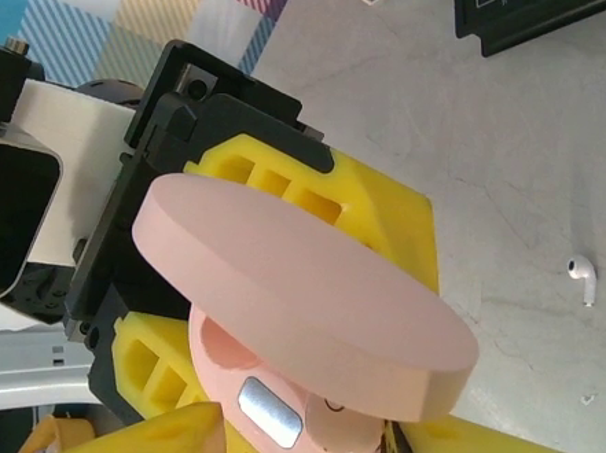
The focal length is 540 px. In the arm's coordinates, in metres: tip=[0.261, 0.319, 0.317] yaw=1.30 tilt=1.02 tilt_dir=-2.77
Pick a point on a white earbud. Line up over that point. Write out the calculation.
White earbud: pixel (581, 269)
Spot straight below the gripper: (325, 428)
Offset right in the picture ≈ -0.042 m (measured in the arm's xy plane; from this camera angle, the point appears right of the landing spot)
Offset up in the picture ≈ 0.079 m
Picture right, in the arm's axes = (cos(yaw), sin(yaw)) = (cos(1.30), sin(1.30)) = (0.267, 0.964)
Picture up, in the arm's axes = (-sin(yaw), cos(yaw)) = (-0.964, 0.267)
Move = offset right × picture right + offset up × picture up = -0.042 × (0.267, 0.964) + 0.079 × (-0.964, 0.267) = (-0.087, -0.019) m
New position = tip + move = (0.261, 0.319) + (-0.087, -0.019) = (0.174, 0.300) m
Distance to move = √((-0.087)² + (-0.019)²) = 0.089 m
Lined up already (within 0.02 m)? 0.089 ≥ 0.02, so no
